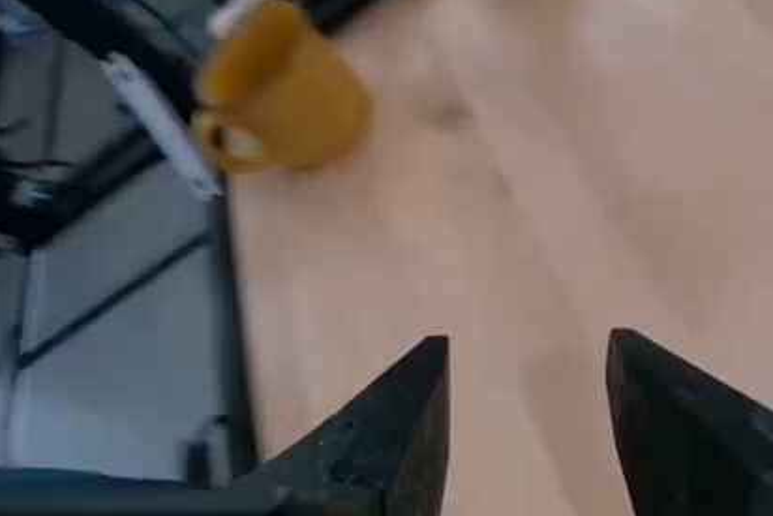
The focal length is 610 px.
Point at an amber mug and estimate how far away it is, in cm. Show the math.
Location: (278, 87)
Edge pixels: (218, 44), (326, 164)
Size in pixels = √((326 − 218)² + (164 − 44)²) = 161 px
True size ≈ 12.9 cm
Depth = focal length × true size / size in pixels = 610 × 12.9 / 161 = 48.9 cm
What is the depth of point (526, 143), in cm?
42.4
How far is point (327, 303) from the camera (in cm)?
44.7
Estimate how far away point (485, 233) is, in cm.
40.6
